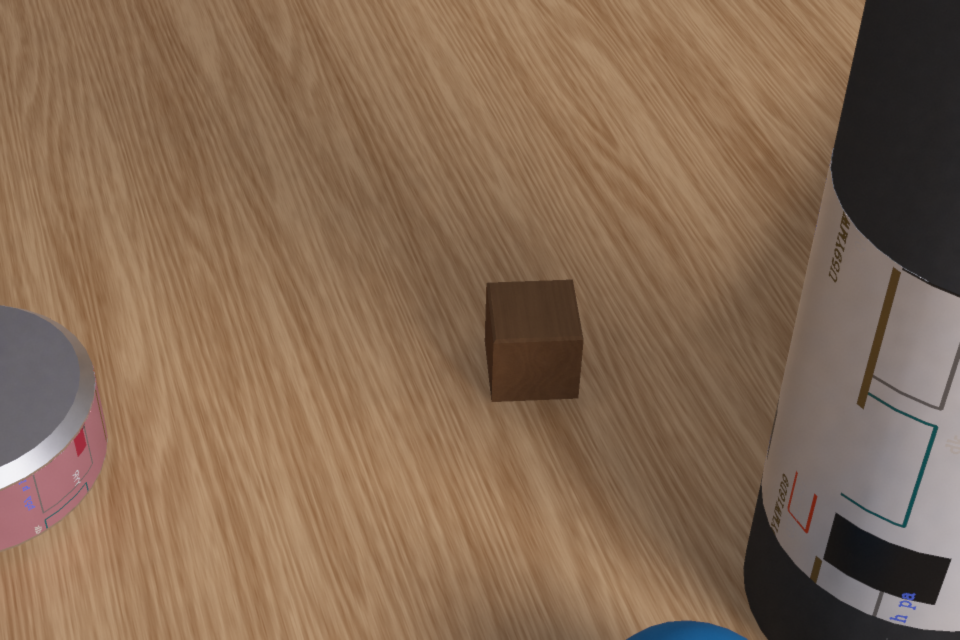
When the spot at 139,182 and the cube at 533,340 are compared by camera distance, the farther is the spot at 139,182.
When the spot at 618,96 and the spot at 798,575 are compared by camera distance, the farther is the spot at 618,96.
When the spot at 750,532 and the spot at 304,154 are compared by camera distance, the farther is the spot at 304,154.
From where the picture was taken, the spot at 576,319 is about fifty-two centimetres away.
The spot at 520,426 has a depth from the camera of fifty-two centimetres.
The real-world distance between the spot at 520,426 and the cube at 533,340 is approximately three centimetres.
